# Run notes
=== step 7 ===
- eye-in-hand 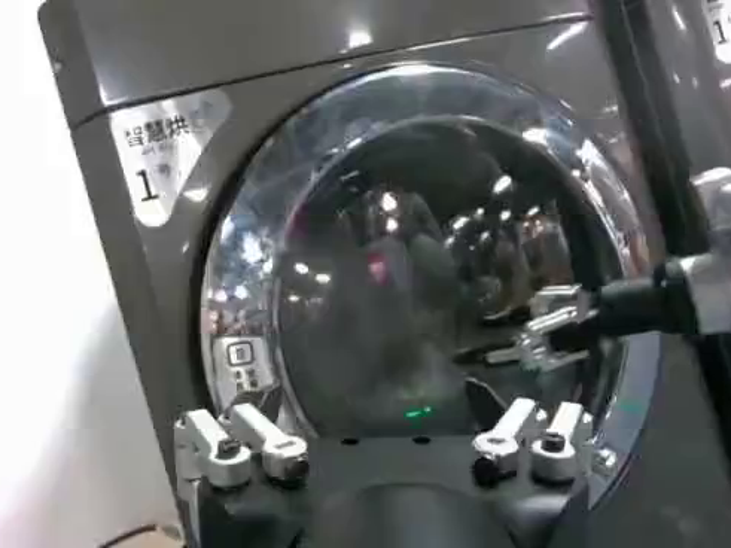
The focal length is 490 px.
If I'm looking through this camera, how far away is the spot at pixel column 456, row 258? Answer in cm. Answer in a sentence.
The estimated depth of the spot at pixel column 456, row 258 from the camera is 56.0 cm.

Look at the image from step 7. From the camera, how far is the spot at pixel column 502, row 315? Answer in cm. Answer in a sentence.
In camera coordinates, the spot at pixel column 502, row 315 has a depth of 56.1 cm.

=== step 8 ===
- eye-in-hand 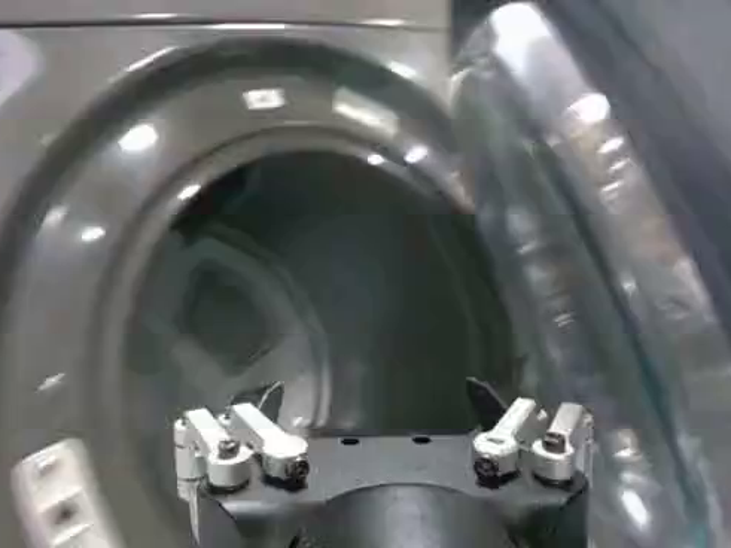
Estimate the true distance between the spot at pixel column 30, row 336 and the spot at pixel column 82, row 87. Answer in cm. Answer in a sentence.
As the crow flies, the spot at pixel column 30, row 336 to the spot at pixel column 82, row 87 is 16.3 cm.

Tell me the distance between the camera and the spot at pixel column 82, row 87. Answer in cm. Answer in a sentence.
In this image, the depth of the spot at pixel column 82, row 87 is roughly 31.6 cm.

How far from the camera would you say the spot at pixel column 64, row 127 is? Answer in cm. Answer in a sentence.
The estimated depth of the spot at pixel column 64, row 127 from the camera is 30.4 cm.

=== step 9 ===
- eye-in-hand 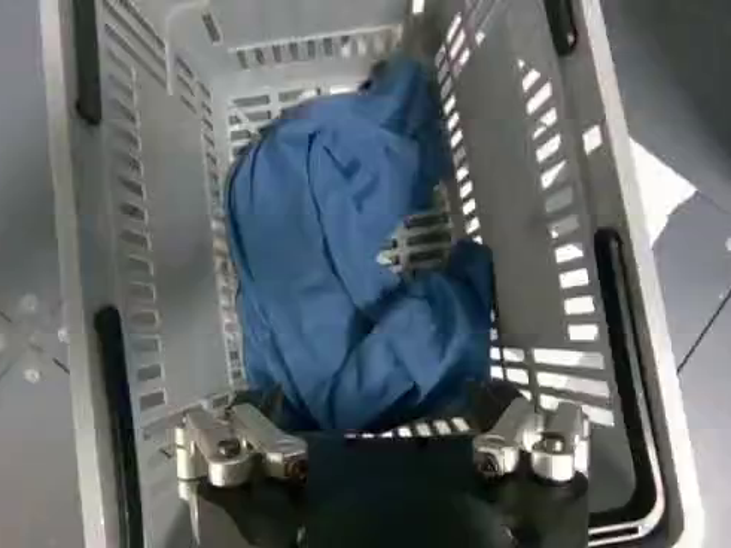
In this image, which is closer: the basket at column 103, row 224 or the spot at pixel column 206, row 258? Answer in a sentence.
Checking the basket at column 103, row 224 against the spot at pixel column 206, row 258, the one with less depth is the basket at column 103, row 224.

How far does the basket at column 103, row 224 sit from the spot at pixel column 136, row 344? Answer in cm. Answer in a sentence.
From the spot at pixel column 136, row 344 to the basket at column 103, row 224 it is 8.1 cm.

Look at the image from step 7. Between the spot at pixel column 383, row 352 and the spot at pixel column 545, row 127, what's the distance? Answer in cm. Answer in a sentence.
The segment joining the spot at pixel column 383, row 352 and the spot at pixel column 545, row 127 has a length of 31.1 cm.

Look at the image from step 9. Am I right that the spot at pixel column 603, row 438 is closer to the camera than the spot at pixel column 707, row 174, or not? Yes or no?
yes

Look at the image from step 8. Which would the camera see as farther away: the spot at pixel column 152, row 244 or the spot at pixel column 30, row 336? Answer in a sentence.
Between the spot at pixel column 30, row 336 and the spot at pixel column 152, row 244, the one that lies farther from the camera is the spot at pixel column 152, row 244.

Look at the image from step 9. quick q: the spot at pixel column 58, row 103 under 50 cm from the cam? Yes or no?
yes

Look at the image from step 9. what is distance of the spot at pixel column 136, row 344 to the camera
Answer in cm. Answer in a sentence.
The distance between the camera and the spot at pixel column 136, row 344 comes out to 32.0 cm.

